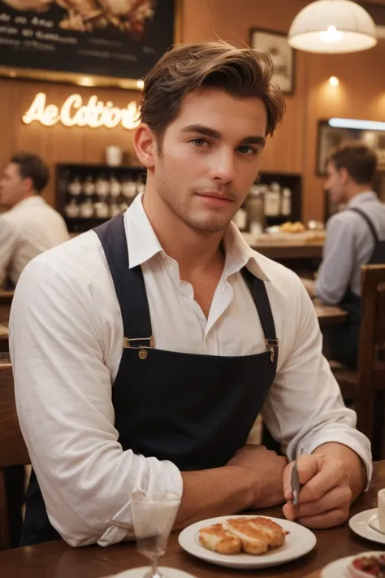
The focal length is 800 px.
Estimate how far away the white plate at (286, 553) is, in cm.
125.0
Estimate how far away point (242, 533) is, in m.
1.258
